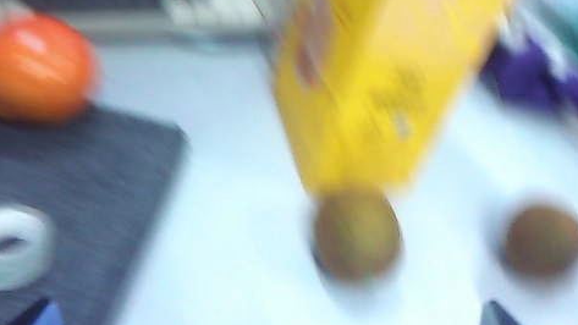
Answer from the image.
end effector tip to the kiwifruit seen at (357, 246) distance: 10.6 inches
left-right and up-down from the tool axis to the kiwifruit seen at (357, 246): right 1.2 inches, down 7.2 inches
